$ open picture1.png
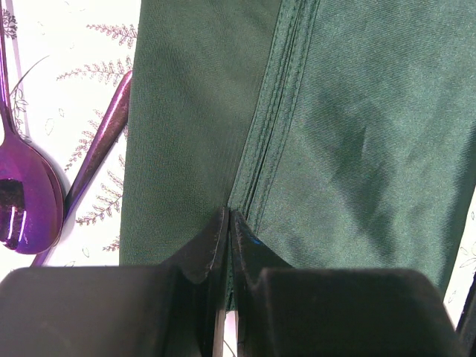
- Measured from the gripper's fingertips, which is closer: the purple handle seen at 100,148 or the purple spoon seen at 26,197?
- The purple handle.
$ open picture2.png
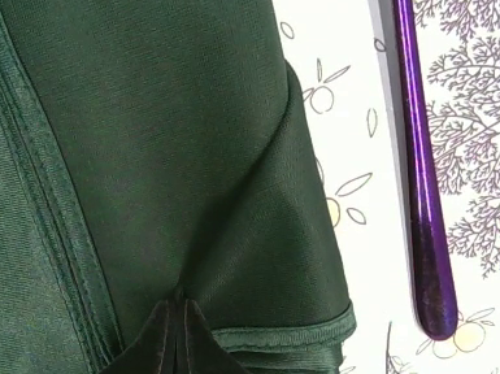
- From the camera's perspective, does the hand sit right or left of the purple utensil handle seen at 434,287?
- Left.
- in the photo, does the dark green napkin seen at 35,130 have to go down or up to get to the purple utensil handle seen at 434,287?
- Down.
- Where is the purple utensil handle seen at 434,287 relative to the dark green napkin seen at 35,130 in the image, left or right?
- Right.
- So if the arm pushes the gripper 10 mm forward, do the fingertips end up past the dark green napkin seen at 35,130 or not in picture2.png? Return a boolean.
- False
